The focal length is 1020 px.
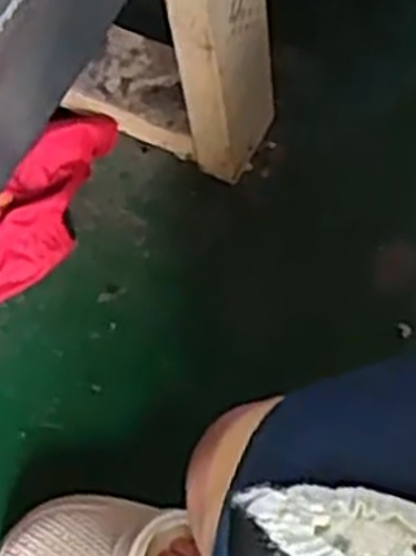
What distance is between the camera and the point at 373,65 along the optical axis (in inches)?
46.13

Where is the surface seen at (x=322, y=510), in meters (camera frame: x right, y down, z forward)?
(0.043, 0.086, 0.407)

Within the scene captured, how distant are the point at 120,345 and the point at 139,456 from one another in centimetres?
11.4

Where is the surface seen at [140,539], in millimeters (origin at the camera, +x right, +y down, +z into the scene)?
(-55, 211, 881)

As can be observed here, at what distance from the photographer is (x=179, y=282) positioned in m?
1.084

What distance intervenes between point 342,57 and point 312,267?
0.269m

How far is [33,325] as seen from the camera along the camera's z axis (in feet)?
3.561

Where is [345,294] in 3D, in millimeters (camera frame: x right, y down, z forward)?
(140, 15, 1055)

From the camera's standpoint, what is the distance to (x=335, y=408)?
0.462 m

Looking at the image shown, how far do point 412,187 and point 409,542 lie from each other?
2.442 ft

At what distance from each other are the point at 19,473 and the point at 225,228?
1.054ft

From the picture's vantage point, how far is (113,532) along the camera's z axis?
905 millimetres

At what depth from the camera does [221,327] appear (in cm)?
105.7

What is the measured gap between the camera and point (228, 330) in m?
1.055

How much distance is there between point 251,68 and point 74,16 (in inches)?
23.18

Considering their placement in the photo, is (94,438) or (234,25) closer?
(234,25)

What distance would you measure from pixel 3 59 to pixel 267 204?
0.756 metres

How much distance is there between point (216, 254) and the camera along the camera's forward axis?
108.9 cm

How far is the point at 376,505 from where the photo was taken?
0.409 metres
